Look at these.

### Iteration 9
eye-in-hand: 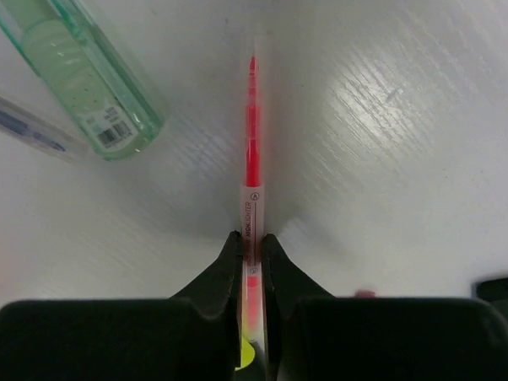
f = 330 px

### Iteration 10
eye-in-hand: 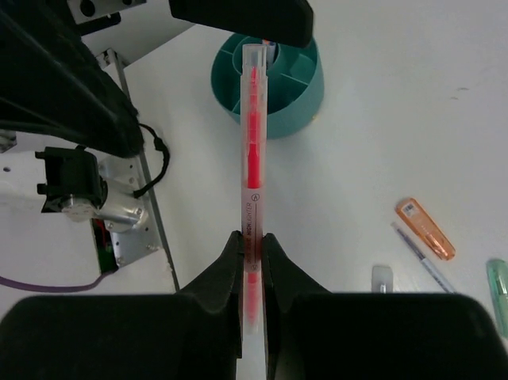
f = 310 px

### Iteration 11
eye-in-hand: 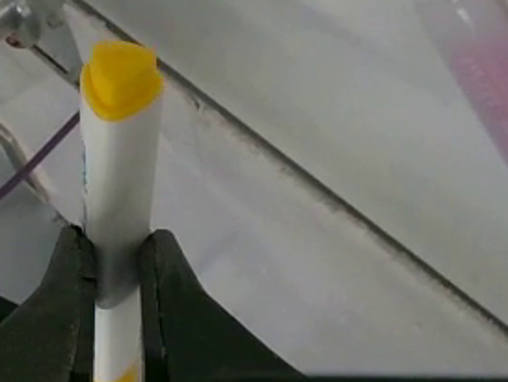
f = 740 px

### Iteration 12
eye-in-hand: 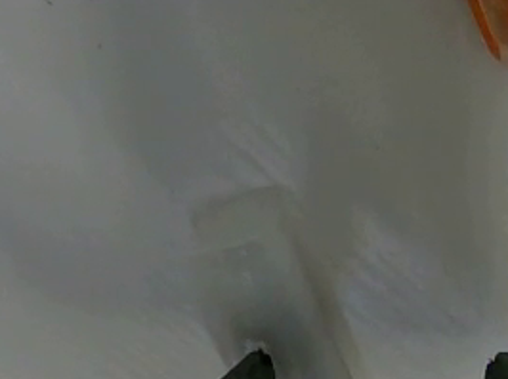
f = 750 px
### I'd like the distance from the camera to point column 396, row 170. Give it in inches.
5.5

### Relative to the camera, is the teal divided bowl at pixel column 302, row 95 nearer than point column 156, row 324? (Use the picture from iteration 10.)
no

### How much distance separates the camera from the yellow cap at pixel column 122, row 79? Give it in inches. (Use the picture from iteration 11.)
4.3

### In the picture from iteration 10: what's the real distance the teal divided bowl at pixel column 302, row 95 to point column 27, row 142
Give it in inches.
23.4

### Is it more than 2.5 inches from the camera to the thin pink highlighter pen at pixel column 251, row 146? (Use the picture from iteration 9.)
yes

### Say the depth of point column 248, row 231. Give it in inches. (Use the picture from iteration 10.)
5.5

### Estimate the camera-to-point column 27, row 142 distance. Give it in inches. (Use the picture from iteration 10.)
25.2

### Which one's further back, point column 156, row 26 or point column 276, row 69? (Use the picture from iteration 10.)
point column 156, row 26

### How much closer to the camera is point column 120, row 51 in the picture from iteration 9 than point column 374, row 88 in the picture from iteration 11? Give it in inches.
6.8

